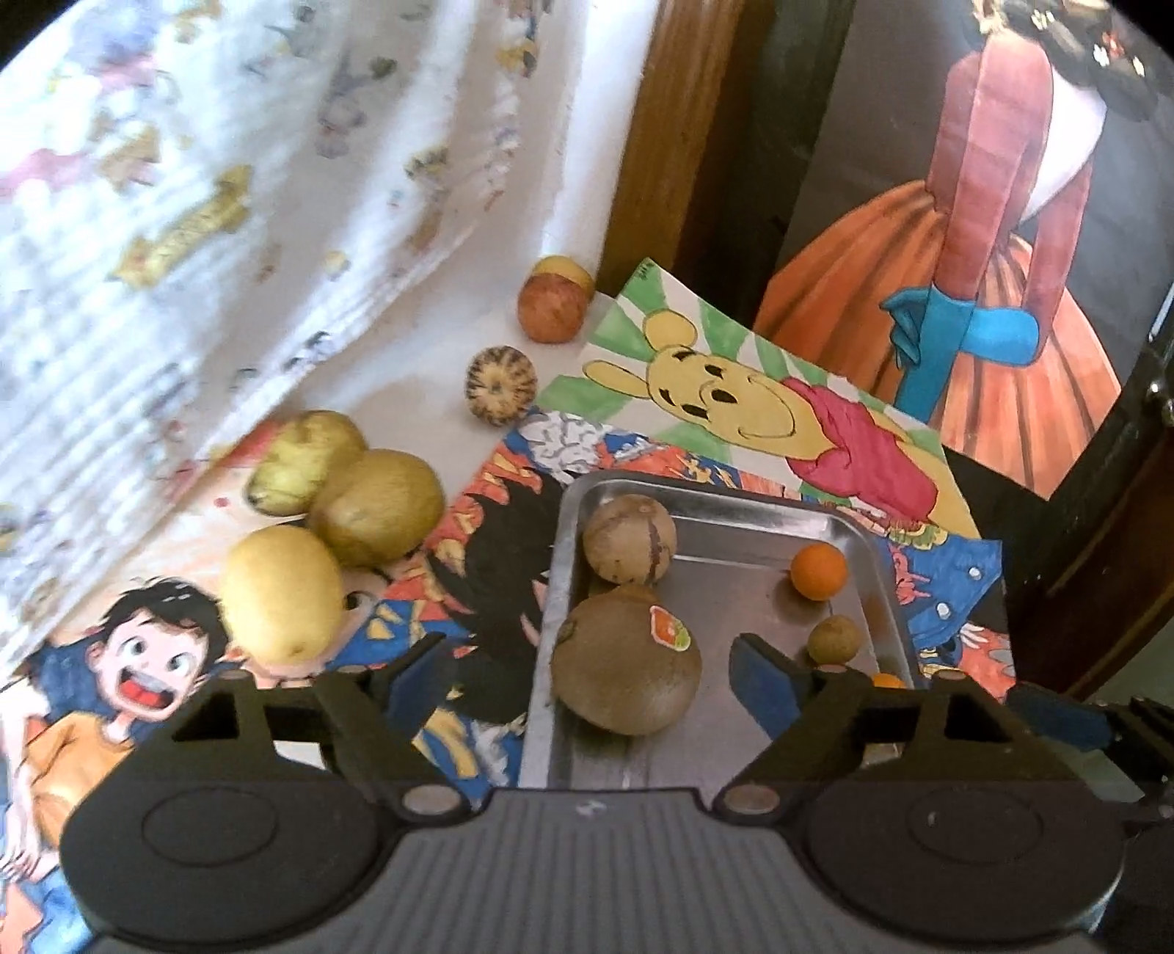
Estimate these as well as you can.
The span of the striped round fruit at 501,386 from edge to edge is 1.9in.
In this photo, of the sticker at 669,629 and the metal tray at 734,507, the more distant one is the metal tray.
The photo places the striped brown fruit at 629,540 at a depth of 10.1in.
